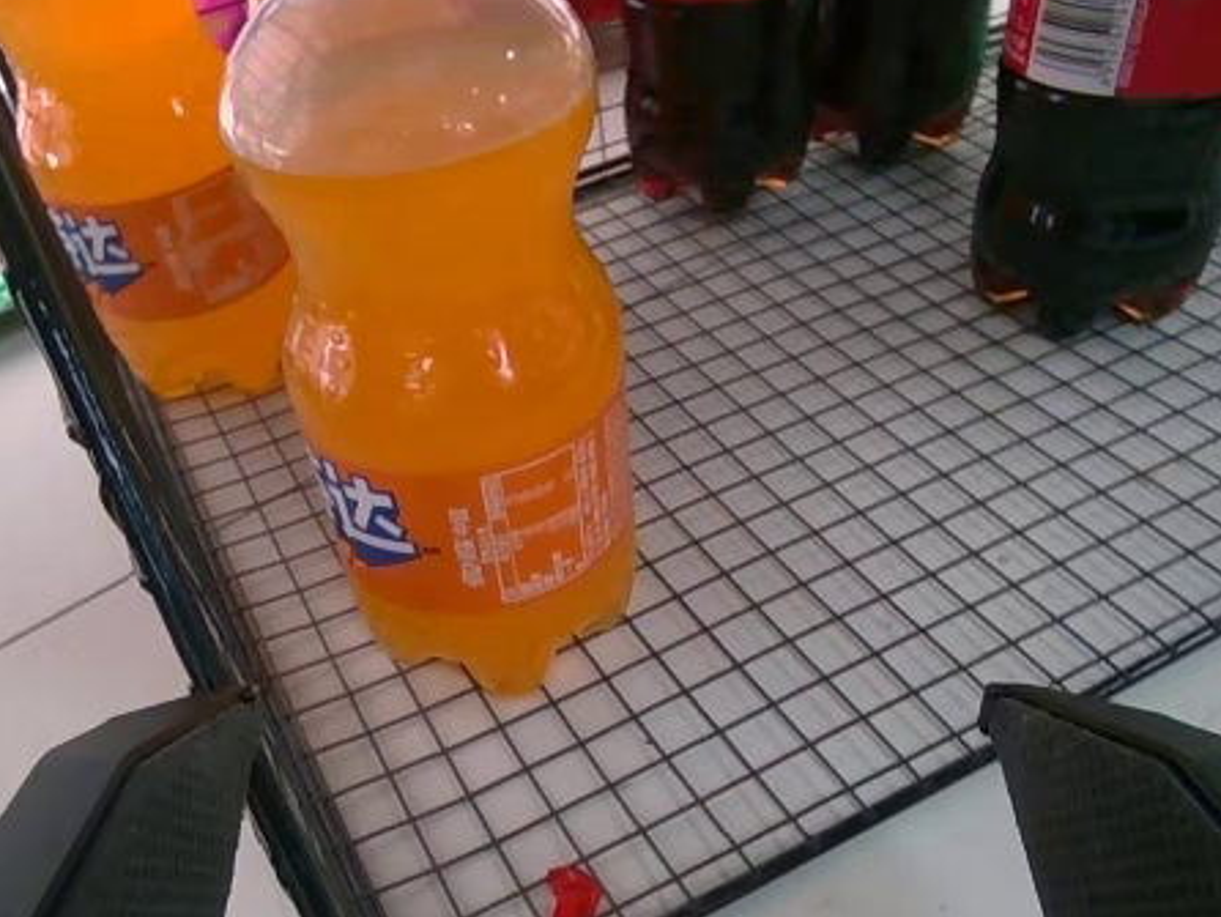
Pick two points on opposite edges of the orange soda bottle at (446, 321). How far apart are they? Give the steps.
Actual size ≈ 5.9 cm
Opposite edges: (285, 339), (619, 303)
Size in the image = √((619 − 285)² + (339 − 303)²) = 336 px
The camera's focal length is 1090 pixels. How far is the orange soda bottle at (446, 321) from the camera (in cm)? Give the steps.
Distance = focal length × actual size ÷ size in the image = 1090 × 5.9 ÷ 336 = 19.1 cm
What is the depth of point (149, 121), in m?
0.265
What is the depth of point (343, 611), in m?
0.258
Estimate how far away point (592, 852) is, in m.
0.205
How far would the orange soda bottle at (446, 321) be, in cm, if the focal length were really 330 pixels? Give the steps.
Distance = focal length × actual size ÷ size in the image = 330 × 5.9 ÷ 336 = 5.8 cm
